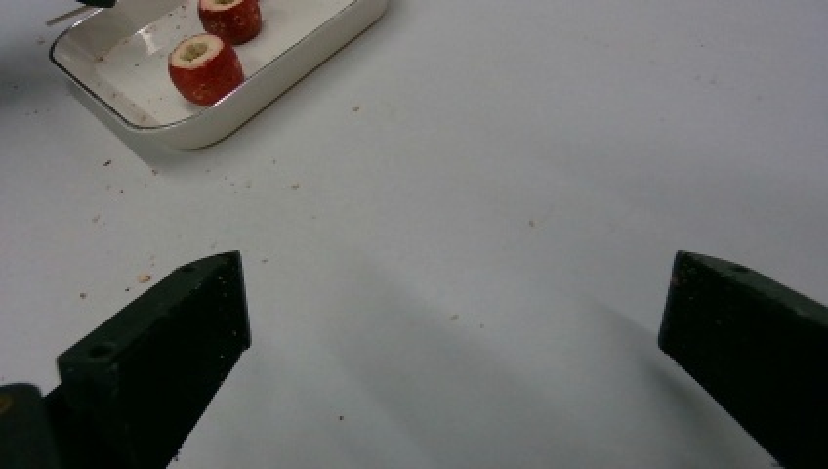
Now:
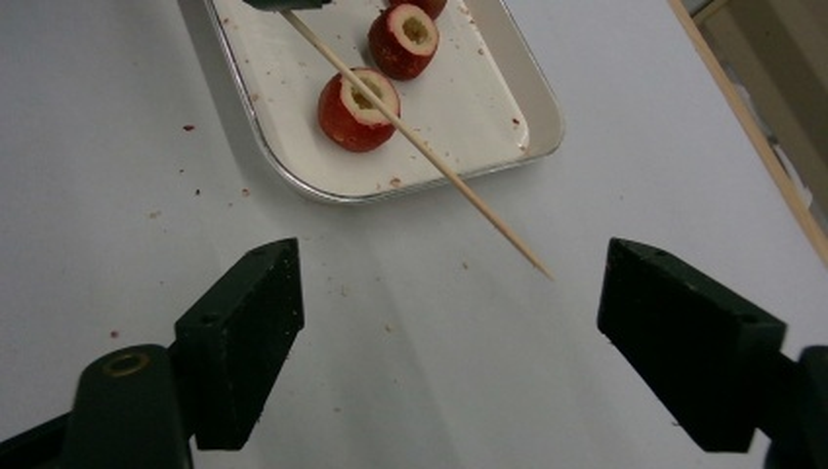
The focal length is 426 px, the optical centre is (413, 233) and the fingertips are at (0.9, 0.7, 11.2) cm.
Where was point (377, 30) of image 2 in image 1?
[200, 18]
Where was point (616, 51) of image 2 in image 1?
out of view
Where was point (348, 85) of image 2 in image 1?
[177, 54]
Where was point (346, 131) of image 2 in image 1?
[193, 84]
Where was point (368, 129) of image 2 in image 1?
[203, 69]
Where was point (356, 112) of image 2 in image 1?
[186, 64]
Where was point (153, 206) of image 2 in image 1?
[93, 213]
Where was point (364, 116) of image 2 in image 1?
[194, 62]
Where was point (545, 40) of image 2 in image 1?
out of view
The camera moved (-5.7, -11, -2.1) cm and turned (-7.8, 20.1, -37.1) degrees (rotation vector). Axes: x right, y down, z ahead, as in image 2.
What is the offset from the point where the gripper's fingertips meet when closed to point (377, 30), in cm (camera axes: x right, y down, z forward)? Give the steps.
Match in image 1: (200, 18)
Lens distortion: small
Without the rotation = (200, 18) rotated by (7.8, -20.1, 37.1) degrees = (219, -290)
Parallax in y = -290 - 30 = -320 px
Pixels from centre = -290 - 233 = -523 px
Depth = (focal length × move down - pixels from centre × move ahead) / parallax = (426 × (-11) - (-523) × (-2.1)) / (-320) = (-4686 - 1098.3) / (-320) = -5784.3 / (-320) = 18.1 cm
Right of the camera = (x - centre x) × depth / focal length = (377 - 413) × 18.1 / 426 = -1.5 cm
Down from the camera = (y - centre y) × depth / focal length = (30 - 233) × 18.1 / 426 = -8.6 cm
Offset = (right, down, depth) - fingertips = (-1.5, -8.6, 18.1) - (0.9, 0.7, 11.2) = (-2.4, -9.3, 6.9) cm
Between the fingers? no
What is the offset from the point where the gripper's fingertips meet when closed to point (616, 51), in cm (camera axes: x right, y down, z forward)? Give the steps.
Match in image 1: out of view, so can't triangulate
Depth ≈ 30.1 cm
Right of the camera ≈ 14.5 cm
Down from the camera ≈ -13.0 cm
Offset = (right, down, depth) - fingertips = (14.5, -13.0, 30.1) - (0.9, 0.7, 11.2) = (13.6, -13.7, 18.9) cm
Between the fingers? no
